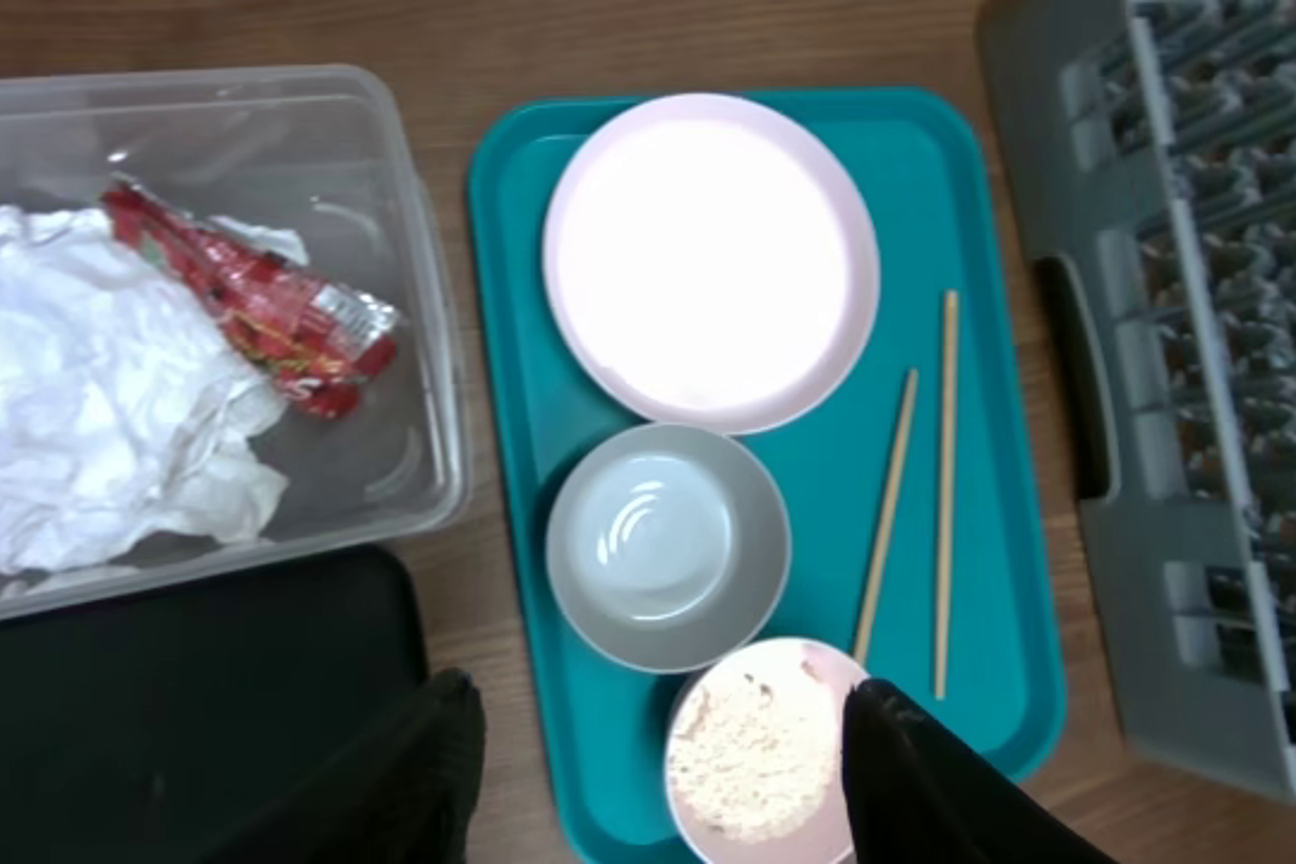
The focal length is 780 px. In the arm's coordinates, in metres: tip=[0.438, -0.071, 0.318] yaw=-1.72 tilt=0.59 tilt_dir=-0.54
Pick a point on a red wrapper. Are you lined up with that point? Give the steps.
Red wrapper: at (298, 322)
Where the gripper would land: (510, 548)
Gap right in the image ≈ -0.103 m
Gap up in the image ≈ 0.106 m
Image right, in the arm's axes = (cos(yaw), sin(yaw)) = (cos(-1.72), sin(-1.72)) = (-0.149, -0.989)
Image up, in the arm's axes = (-sin(yaw), cos(yaw)) = (0.989, -0.149)
Move = gap right * image right + gap up * image up = -0.103 * (-0.149, -0.989) + 0.106 * (0.989, -0.149) = (0.120, 0.086) m
Goal = tip + move = (0.438, -0.071) + (0.120, 0.086) = (0.558, 0.015) m
Distance to move = sqrt(0.120^2 + 0.086^2) = 0.148 m
Lined up (within 0.02 m)? 0.148 >= 0.02, so no
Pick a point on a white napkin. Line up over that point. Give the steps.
White napkin: at (114, 406)
Where the gripper would land: (510, 548)
Gap right in the image ≈ -0.179 m
Gap up in the image ≈ 0.064 m
Image right, in the arm's axes = (cos(yaw), sin(yaw)) = (cos(-1.72), sin(-1.72)) = (-0.149, -0.989)
Image up, in the arm's axes = (-sin(yaw), cos(yaw)) = (0.989, -0.149)
Move = gap right * image right + gap up * image up = -0.179 * (-0.149, -0.989) + 0.064 * (0.989, -0.149) = (0.090, 0.167) m
Goal = tip + move = (0.438, -0.071) + (0.090, 0.167) = (0.528, 0.096) m
Distance to move = sqrt(0.090^2 + 0.167^2) = 0.190 m
Lined up before moving (within 0.02 m)? 0.190 >= 0.02, so no
